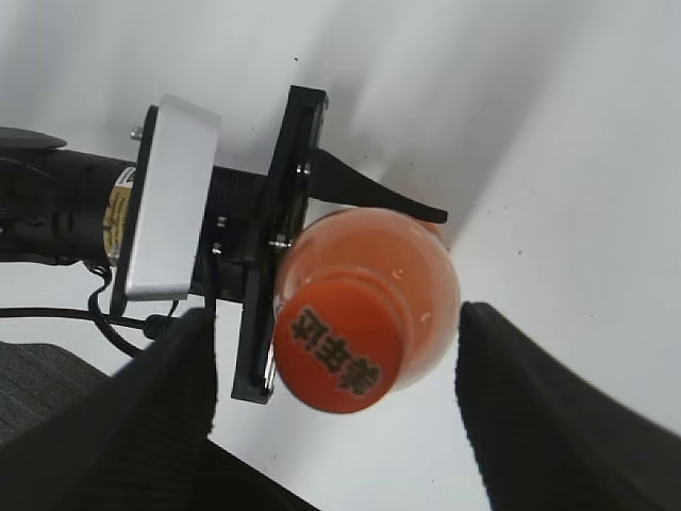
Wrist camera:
Out of point (x=187, y=148) and point (x=294, y=447), which one is the farther away? Tell me briefly.
Answer: Point (x=294, y=447), by depth.
Could you figure out which of point (x=574, y=43) and point (x=233, y=402) is farther away? Answer in a sentence.
Answer: Point (x=233, y=402) is deeper.
How far is point (x=294, y=447) to point (x=187, y=148) (centimetres)? Tell me briefly.
Answer: Roughly 25.3 cm.
Pick the farther one: point (x=633, y=248) or point (x=255, y=217). Answer in a sentence.
Answer: Point (x=633, y=248) is the farther one.
Depth of point (x=219, y=113) from the viewer (centimetres)? Answer in a sentence.
Answer: It's about 35.5 cm away.
Measure point (x=633, y=248) to point (x=233, y=402), straight line. In centimetres, please. Tell me briefly.
Answer: Looks like 27.9 cm.
